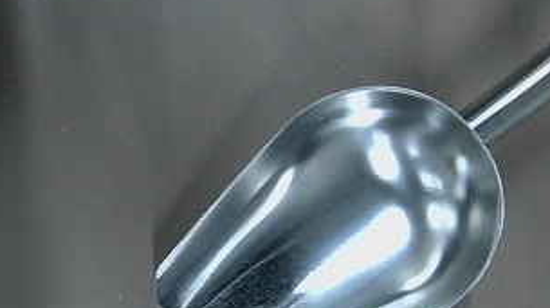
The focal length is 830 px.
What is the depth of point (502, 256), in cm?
37.0
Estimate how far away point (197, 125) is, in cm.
37.1
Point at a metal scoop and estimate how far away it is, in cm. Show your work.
Pixel: (361, 224)
Opposite edges: (388, 87), (482, 270)
Size in the image = sqrt((482 - 388)^2 + (270 - 87)^2) = 206 px
Actual size: about 8.2 cm
Depth = focal length * actual size / size in the image = 830 * 8.2 / 206 = 33.0 cm
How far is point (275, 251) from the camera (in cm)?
34.9
